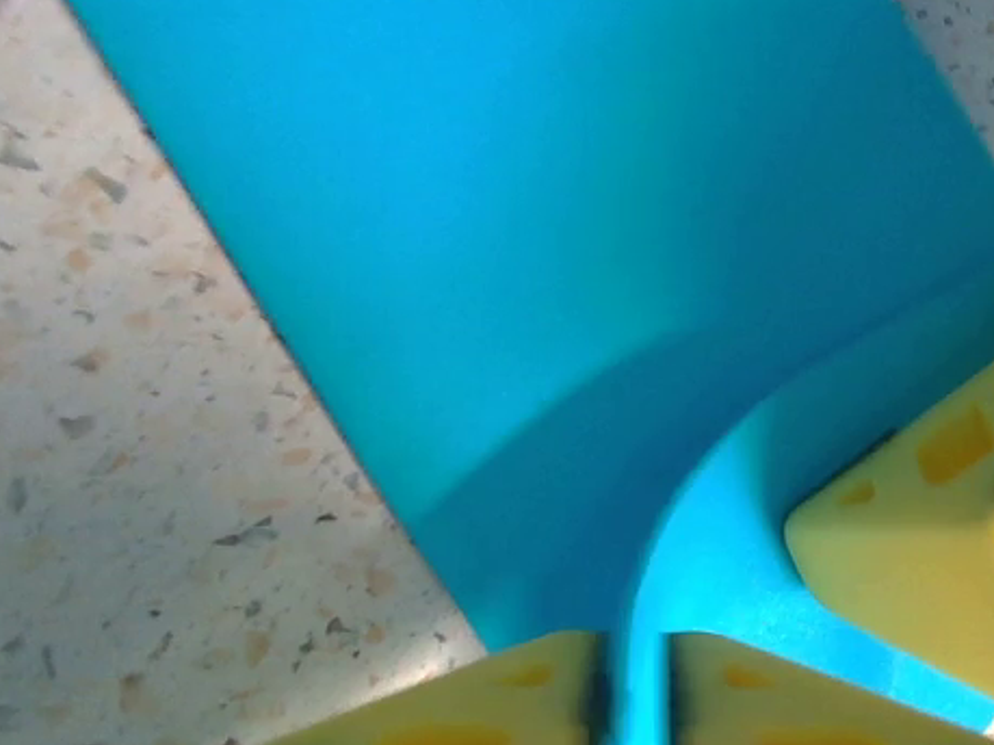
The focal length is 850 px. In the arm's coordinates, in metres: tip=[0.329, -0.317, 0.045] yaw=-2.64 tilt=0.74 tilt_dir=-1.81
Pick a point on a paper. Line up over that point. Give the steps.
Paper: pixel (514, 172)
Spot straight below the gripper: (524, 616)
Offset right in the picture ≈ -0.003 m
Offset up in the picture ≈ 0.062 m
Picture right, in the arm's axes = (cos(yaw), sin(yaw)) = (cos(-2.64), sin(-2.64)) = (-0.877, -0.481)
Picture up, in the arm's axes = (-sin(yaw), cos(yaw)) = (0.481, -0.877)
Move = offset right × picture right + offset up × picture up = -0.003 × (-0.877, -0.481) + 0.062 × (0.481, -0.877) = (0.032, -0.053) m
Target = tip + move = (0.329, -0.317) + (0.032, -0.053) = (0.361, -0.370) m
Length of the move = √(0.032² + (-0.053)²) = 0.062 m
Lined up already (within 0.02 m)? 0.062 ≥ 0.02, so no
